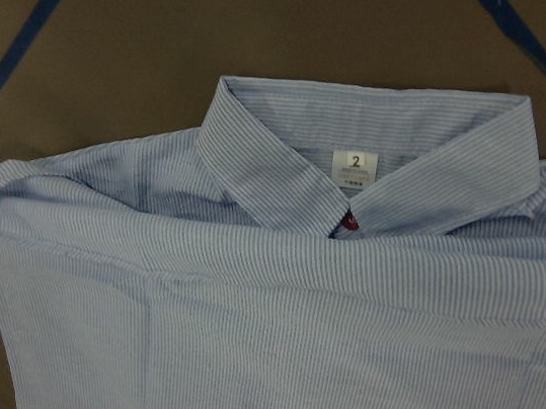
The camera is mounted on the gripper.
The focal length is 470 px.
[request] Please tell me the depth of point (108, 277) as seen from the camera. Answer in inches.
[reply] 13.2 inches
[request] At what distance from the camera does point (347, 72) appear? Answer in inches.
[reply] 10.0 inches
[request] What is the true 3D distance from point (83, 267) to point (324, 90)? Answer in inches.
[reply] 8.3 inches
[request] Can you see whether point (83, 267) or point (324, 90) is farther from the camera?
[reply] point (83, 267)
